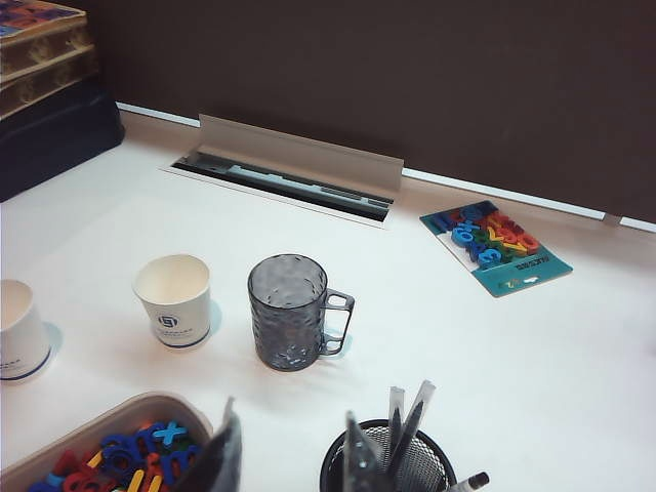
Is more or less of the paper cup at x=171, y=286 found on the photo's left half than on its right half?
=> more
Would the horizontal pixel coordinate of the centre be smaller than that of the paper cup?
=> no
